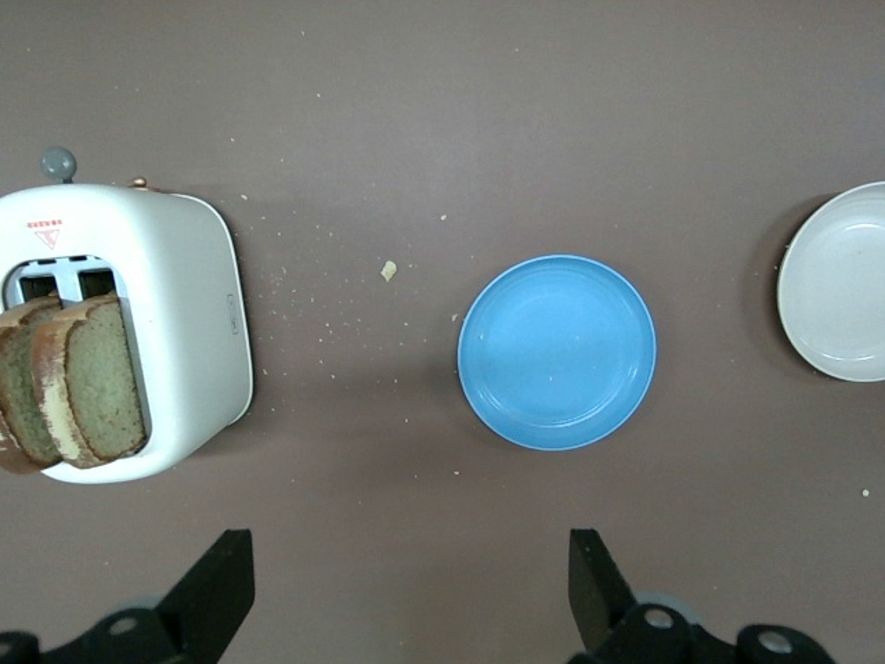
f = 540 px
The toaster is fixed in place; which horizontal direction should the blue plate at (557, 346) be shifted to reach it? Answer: Left
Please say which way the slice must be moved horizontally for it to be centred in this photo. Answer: Right
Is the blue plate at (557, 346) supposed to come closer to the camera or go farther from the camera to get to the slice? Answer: Closer
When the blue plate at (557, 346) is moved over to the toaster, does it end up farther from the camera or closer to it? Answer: Closer
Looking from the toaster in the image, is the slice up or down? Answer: Down
